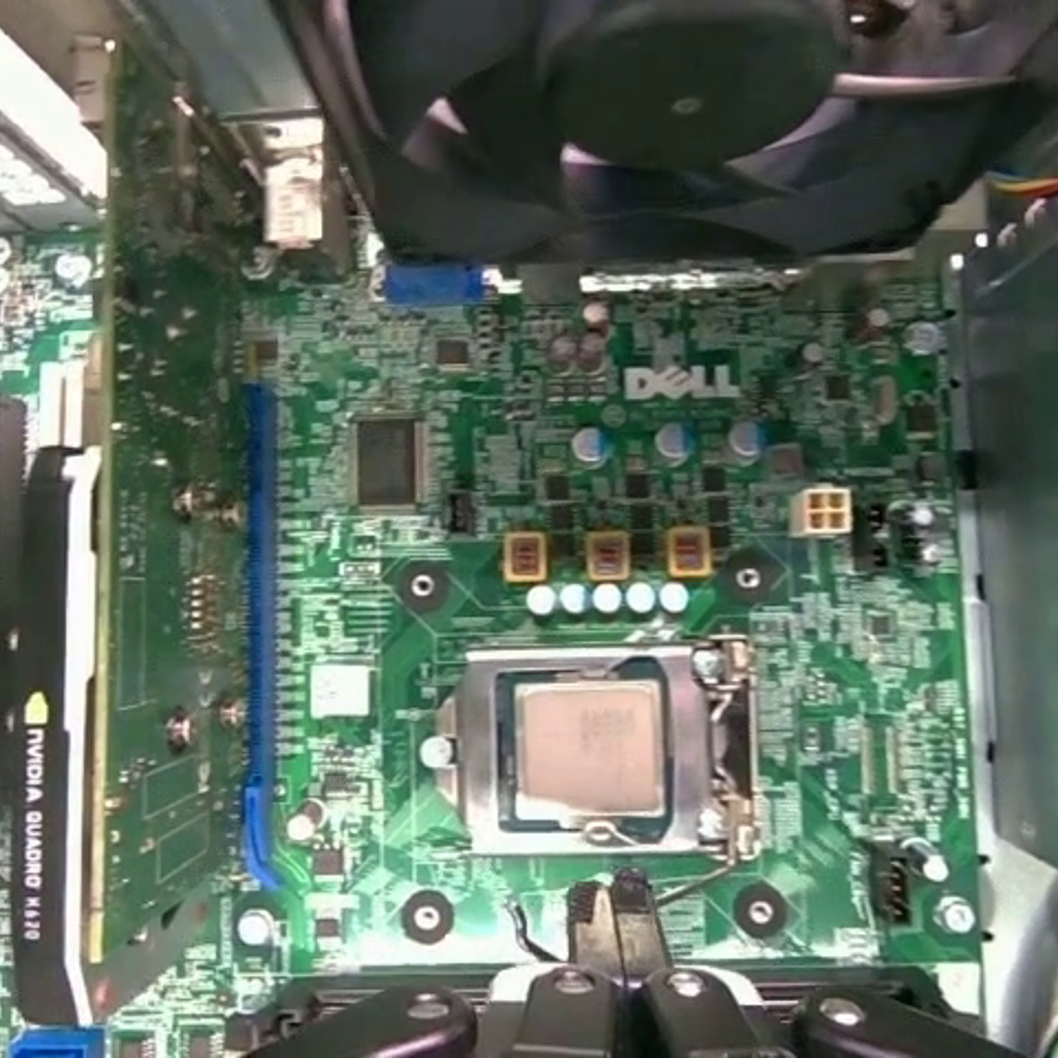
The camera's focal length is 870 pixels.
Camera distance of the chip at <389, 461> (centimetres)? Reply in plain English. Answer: The range from the camera to the chip at <389, 461> is 20.4 centimetres.
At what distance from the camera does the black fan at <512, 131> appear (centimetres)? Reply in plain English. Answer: The camera is separated from the black fan at <512, 131> by 13.2 centimetres.
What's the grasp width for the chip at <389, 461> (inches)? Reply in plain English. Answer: The physical width of the chip at <389, 461> comes out to 0.6 inches.
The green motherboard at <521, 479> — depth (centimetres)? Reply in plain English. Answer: Seen from the camera, the green motherboard at <521, 479> lies at a depth of 20.5 centimetres.
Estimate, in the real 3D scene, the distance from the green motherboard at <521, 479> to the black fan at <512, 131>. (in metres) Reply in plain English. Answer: Going straight from the green motherboard at <521, 479> to the black fan at <512, 131> covers 0.087 metres.
